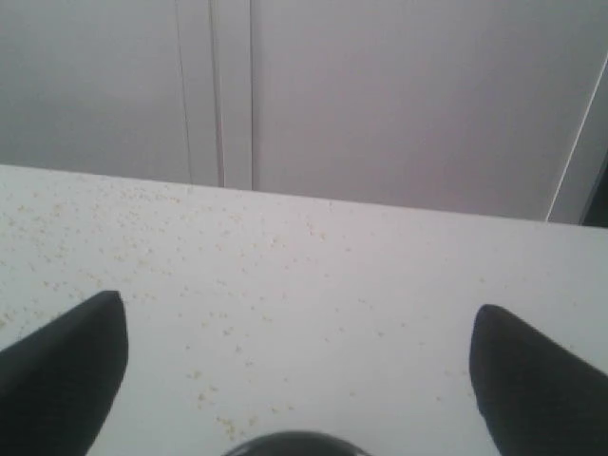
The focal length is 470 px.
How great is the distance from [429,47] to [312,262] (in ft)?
1.794

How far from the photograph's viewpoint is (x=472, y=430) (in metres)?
0.226

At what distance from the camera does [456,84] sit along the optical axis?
0.771 m

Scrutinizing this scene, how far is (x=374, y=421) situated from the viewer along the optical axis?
0.747ft

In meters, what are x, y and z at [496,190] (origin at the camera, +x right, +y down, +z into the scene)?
(0.352, -0.035, 0.858)

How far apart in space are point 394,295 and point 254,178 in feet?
2.061

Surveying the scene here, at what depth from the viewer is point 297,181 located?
896 millimetres

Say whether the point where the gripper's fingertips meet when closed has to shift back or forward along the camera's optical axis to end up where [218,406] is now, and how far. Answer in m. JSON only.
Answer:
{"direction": "forward", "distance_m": 0.112}

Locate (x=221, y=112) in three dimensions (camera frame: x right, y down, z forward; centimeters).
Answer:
(-14.6, -17.4, 84.2)

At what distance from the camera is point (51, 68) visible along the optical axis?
2.721ft

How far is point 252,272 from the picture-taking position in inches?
12.54

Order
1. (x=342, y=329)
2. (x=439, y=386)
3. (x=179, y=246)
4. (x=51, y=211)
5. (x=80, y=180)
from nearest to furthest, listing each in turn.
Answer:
1. (x=439, y=386)
2. (x=342, y=329)
3. (x=179, y=246)
4. (x=51, y=211)
5. (x=80, y=180)

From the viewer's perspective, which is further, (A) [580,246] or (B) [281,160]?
(B) [281,160]

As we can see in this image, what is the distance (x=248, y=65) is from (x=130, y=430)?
2.202ft

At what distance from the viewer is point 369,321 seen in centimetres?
28.4

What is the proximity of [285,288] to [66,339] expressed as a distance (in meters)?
0.220

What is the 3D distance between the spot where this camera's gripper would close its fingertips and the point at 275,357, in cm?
14.7

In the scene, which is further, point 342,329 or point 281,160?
point 281,160

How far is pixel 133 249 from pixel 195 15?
0.548 m

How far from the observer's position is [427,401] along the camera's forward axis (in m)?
0.238

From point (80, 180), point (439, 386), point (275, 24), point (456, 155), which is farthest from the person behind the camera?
point (456, 155)

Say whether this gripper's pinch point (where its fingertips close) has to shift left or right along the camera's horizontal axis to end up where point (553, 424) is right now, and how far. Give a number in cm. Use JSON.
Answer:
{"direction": "right", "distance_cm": 4.6}

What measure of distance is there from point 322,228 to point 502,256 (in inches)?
5.25

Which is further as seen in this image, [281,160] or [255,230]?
[281,160]

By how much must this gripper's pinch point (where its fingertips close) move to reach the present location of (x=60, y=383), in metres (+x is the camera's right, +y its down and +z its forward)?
(-0.045, 0.001, -0.032)

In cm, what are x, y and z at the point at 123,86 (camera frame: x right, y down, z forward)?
(-31.8, -21.7, 83.4)

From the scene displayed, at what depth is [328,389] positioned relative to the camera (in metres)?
0.242
